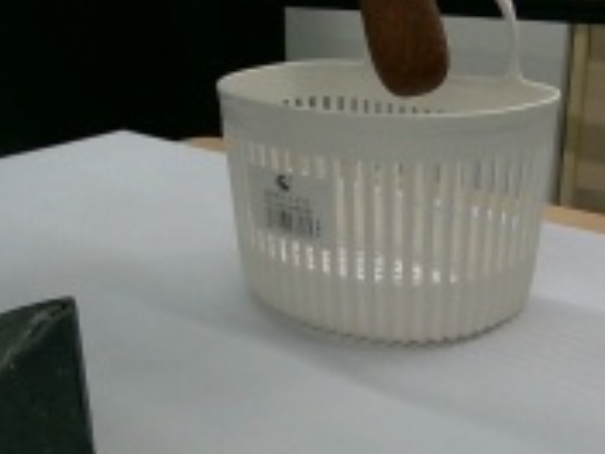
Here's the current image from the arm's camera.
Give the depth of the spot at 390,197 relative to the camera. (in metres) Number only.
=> 0.293
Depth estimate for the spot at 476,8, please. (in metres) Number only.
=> 1.231
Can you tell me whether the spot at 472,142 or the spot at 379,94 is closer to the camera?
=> spot at 472,142
